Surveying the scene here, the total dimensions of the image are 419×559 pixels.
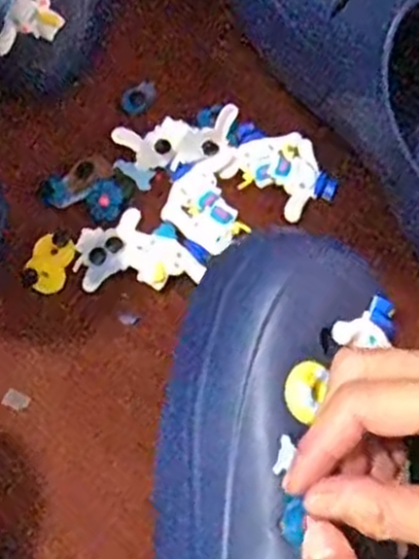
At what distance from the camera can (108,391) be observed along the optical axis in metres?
0.43

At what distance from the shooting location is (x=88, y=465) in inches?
16.07

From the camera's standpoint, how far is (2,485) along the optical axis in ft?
1.28

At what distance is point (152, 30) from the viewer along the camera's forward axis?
52.3 cm

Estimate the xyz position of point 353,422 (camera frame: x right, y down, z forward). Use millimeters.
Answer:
(51, 51, 276)

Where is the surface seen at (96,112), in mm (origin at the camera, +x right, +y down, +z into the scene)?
(-76, -113, 500)

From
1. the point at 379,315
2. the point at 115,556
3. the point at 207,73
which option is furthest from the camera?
the point at 207,73

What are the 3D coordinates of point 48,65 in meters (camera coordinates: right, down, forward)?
(-0.104, -0.138, 0.473)

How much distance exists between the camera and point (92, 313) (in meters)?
0.44

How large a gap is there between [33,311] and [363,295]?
0.633ft

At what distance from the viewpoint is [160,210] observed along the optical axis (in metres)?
0.47

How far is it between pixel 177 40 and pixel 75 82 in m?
0.09

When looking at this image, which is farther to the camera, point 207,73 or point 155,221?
point 207,73

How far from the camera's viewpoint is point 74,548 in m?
0.38

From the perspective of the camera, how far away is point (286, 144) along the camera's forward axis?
483 mm

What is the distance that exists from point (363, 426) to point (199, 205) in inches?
8.68

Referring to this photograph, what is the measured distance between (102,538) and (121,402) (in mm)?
73

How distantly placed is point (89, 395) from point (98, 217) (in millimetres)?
108

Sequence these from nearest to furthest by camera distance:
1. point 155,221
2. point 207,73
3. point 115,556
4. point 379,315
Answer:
1. point 379,315
2. point 115,556
3. point 155,221
4. point 207,73

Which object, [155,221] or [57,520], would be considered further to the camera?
[155,221]

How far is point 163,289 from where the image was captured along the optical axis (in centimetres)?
44.3

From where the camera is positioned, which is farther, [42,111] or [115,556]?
[42,111]

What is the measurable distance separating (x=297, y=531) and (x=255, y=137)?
273mm
